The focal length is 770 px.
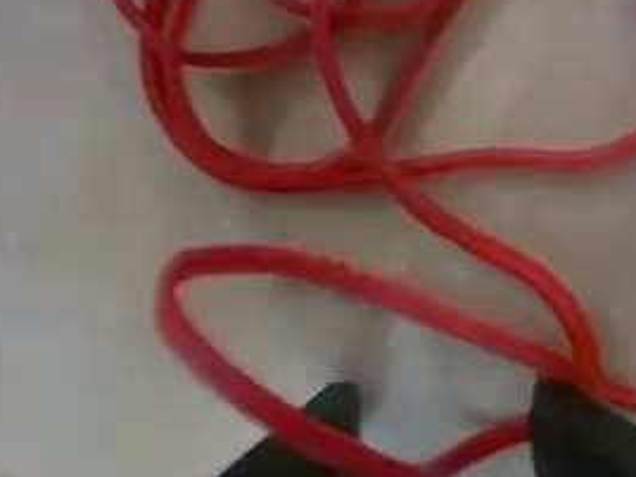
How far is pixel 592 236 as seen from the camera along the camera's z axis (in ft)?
0.296

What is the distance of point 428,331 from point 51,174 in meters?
0.051

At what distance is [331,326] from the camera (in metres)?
0.101

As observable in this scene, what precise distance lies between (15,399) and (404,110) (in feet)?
0.232

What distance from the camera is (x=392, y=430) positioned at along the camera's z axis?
0.105 metres

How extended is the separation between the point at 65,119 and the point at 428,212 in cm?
4.5

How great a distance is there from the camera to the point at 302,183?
92mm

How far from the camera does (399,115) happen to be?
8.9cm

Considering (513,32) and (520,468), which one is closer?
(513,32)

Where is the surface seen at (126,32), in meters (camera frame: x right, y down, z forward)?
(-0.021, -0.023, 0.091)

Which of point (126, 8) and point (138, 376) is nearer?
point (126, 8)

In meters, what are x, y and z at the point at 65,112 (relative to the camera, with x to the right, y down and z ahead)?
(-0.030, -0.015, 0.096)

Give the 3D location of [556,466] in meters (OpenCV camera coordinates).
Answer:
(0.029, 0.028, 0.091)

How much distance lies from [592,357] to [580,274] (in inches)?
0.43

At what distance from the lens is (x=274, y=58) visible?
0.285ft

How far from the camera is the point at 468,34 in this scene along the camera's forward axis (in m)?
0.084

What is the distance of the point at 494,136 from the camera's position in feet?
0.289

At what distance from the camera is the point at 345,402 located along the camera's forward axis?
0.316 ft

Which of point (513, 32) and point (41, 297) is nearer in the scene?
point (513, 32)

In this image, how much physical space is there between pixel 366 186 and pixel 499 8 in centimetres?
2.5

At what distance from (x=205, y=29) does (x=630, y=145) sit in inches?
1.95
